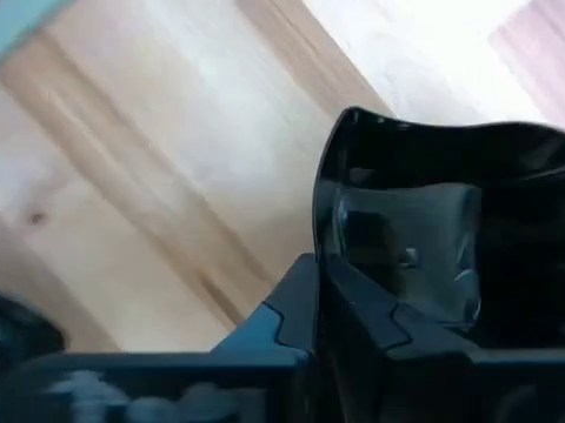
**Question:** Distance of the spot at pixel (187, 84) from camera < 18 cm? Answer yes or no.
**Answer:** Yes

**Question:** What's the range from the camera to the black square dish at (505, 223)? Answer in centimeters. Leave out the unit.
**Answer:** 13.0

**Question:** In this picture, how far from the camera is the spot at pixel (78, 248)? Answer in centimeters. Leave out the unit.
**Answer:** 13.8

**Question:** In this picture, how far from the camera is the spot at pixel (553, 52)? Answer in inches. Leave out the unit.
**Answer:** 5.4

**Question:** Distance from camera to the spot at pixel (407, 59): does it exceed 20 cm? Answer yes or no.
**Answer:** No

